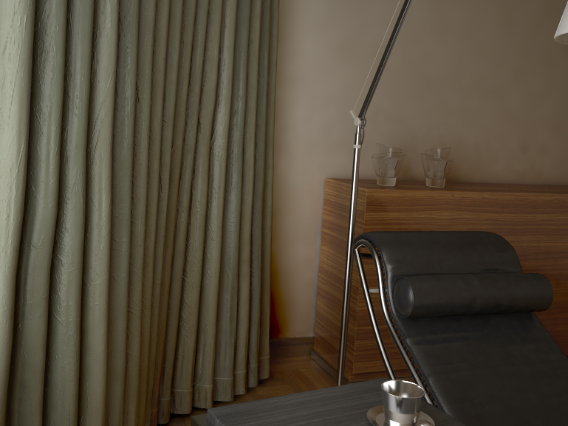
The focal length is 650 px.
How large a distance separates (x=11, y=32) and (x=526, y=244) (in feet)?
8.32

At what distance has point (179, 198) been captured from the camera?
92.7 inches

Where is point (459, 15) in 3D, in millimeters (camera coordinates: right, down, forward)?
(916, -1033, 3348)

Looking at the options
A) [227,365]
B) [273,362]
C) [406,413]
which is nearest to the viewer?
[406,413]

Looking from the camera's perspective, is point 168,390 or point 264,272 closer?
point 168,390

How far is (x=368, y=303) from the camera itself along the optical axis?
230cm

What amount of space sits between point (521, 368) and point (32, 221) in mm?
1529

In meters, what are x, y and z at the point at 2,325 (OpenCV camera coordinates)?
(-0.68, 0.27, 1.58)

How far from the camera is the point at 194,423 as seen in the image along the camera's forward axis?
152 cm

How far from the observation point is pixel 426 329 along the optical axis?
2.14 meters

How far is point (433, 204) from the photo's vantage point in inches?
116

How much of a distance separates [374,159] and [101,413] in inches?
64.6

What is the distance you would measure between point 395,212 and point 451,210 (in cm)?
29

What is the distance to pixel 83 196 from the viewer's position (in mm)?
1729

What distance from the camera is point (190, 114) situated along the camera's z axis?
2308 mm

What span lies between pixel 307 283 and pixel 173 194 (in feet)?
3.95

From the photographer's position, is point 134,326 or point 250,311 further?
point 250,311

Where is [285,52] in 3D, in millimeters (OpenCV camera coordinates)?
(7, -762, 3035)

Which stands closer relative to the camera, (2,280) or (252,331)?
(2,280)

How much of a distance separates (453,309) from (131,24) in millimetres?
1329

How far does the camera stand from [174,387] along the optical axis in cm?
256

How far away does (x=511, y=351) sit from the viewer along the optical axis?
7.10 feet

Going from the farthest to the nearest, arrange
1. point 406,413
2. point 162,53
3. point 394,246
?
point 394,246, point 162,53, point 406,413
